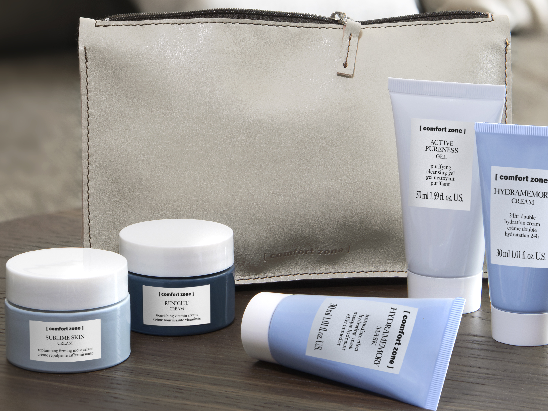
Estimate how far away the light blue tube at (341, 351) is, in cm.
88.6
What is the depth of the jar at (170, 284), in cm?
97.6
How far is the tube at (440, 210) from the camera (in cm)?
99.9
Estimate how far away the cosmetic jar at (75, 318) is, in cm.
92.3
